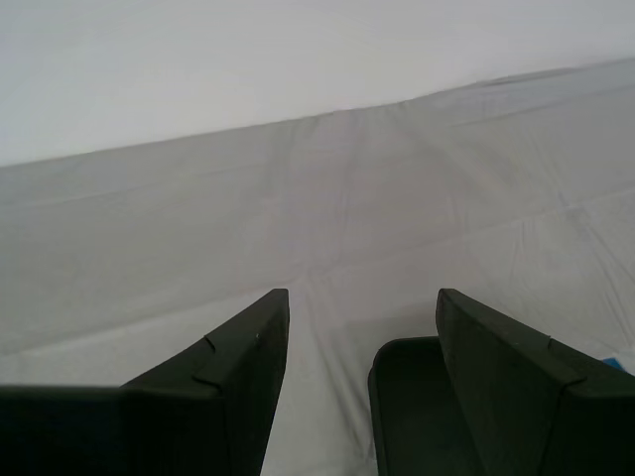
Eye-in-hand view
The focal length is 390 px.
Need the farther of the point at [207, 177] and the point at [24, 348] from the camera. the point at [207, 177]
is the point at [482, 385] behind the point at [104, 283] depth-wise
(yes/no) no
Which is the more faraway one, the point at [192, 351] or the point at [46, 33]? the point at [46, 33]
